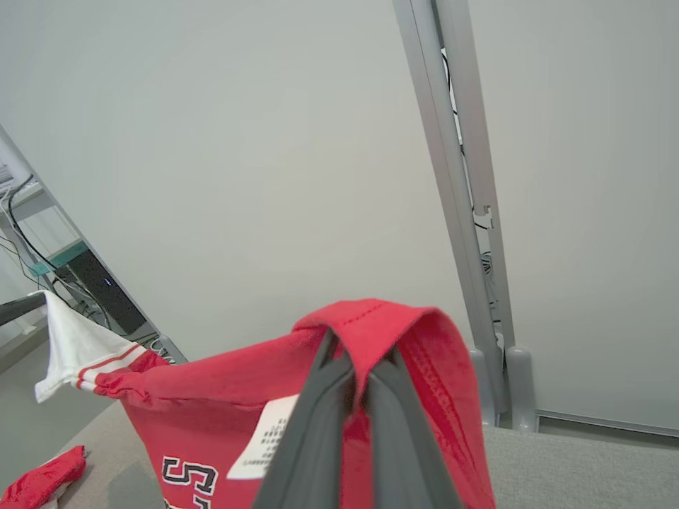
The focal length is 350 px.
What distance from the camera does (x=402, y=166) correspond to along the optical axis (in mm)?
462

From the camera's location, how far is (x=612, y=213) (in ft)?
1.226

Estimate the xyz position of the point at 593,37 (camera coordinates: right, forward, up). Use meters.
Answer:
(0.238, 0.323, 0.203)

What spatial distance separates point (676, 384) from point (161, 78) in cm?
82.8

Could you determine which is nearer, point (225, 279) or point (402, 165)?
point (402, 165)

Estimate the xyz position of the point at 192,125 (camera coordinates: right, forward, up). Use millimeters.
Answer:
(-232, 577, 204)

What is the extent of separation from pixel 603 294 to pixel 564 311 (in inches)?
2.02

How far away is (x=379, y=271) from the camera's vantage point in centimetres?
56.3

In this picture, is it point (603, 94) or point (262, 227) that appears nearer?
point (603, 94)

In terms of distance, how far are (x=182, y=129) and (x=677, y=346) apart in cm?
76.3

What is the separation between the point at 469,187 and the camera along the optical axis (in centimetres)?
42.9

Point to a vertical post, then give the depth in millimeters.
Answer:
(460, 177), 427 millimeters

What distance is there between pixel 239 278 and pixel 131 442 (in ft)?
1.144

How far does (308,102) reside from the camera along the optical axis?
483 mm

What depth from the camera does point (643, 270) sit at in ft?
1.246

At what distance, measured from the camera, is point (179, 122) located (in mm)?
575

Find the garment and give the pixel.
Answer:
(219, 396)

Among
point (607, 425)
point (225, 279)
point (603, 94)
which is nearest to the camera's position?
point (603, 94)

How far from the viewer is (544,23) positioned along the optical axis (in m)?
0.333
